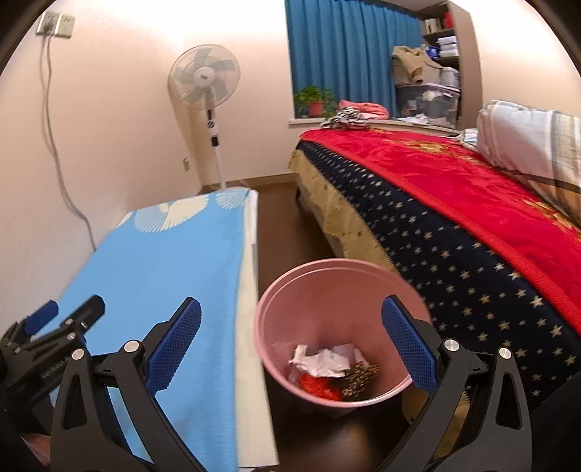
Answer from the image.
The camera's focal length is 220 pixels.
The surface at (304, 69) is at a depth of 180.7 cm.
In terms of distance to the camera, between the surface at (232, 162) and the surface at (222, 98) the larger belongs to the surface at (232, 162).
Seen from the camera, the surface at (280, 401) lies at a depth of 41.9 cm.
